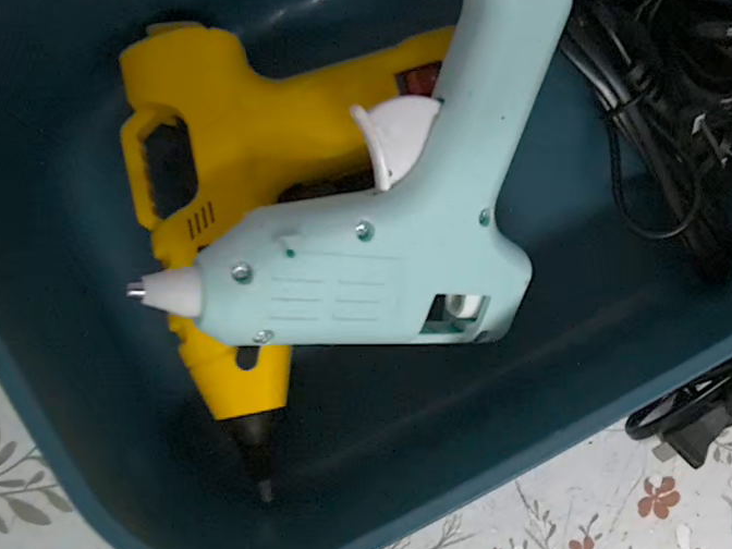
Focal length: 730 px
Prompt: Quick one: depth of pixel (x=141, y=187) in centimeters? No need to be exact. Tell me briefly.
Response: 24cm from the camera.

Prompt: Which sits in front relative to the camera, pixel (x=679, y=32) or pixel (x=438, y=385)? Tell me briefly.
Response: Pixel (x=679, y=32) is closer.

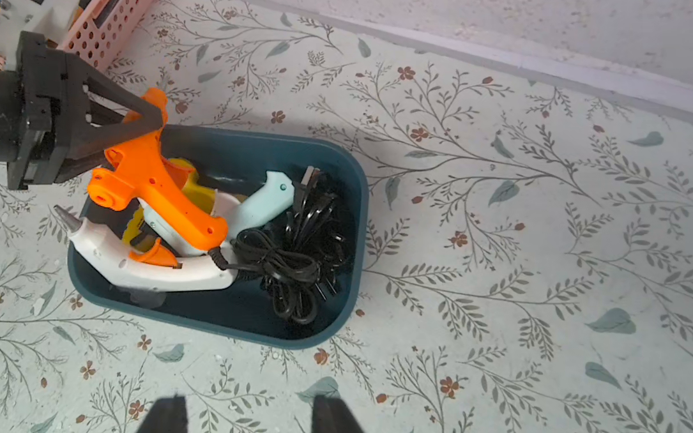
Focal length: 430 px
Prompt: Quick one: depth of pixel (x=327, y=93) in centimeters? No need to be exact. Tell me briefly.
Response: 48cm from the camera.

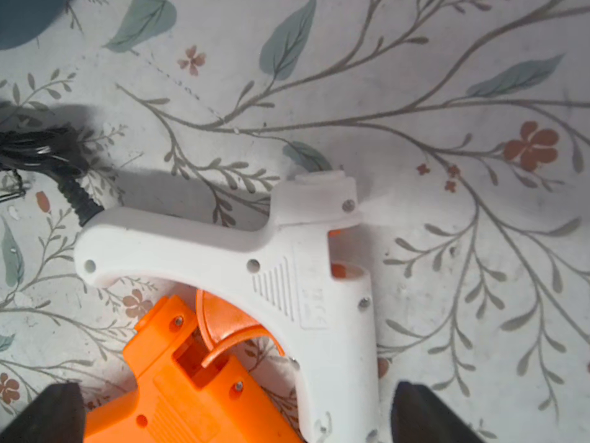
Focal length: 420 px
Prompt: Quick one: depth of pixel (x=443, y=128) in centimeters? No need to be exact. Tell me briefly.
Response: 16cm from the camera.

